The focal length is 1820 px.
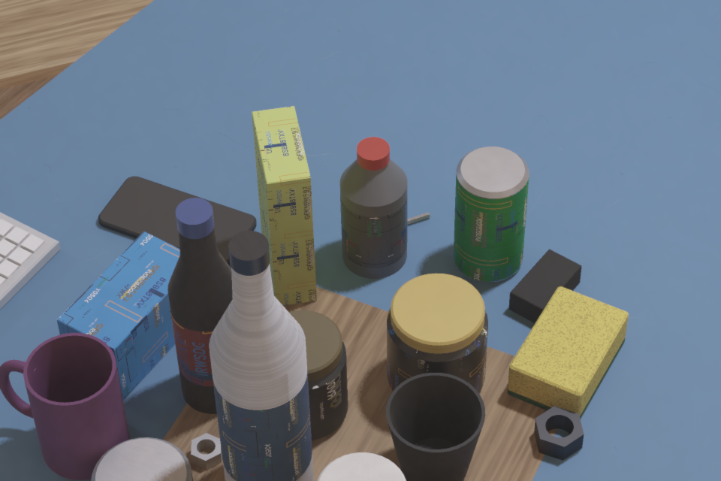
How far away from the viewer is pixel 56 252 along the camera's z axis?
1.752 meters

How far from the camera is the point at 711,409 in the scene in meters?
1.618

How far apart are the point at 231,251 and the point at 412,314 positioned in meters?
0.269

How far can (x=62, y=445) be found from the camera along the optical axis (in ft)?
5.055

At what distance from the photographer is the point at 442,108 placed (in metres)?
1.883

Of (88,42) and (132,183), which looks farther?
(88,42)

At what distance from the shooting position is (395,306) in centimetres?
157.6

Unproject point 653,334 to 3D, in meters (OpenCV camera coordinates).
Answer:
(0.269, 0.086, 1.677)

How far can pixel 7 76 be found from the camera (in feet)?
8.501

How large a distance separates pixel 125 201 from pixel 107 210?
0.80 inches

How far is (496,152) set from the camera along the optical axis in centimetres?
166.6

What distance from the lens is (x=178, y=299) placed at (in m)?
1.522

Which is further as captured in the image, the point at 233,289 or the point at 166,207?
the point at 166,207

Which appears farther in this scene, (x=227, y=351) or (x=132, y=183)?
(x=132, y=183)

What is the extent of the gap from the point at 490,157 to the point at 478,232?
6.9cm

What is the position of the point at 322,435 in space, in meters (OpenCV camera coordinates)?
(-0.033, 0.170, 1.593)

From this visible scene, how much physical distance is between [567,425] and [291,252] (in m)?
0.292
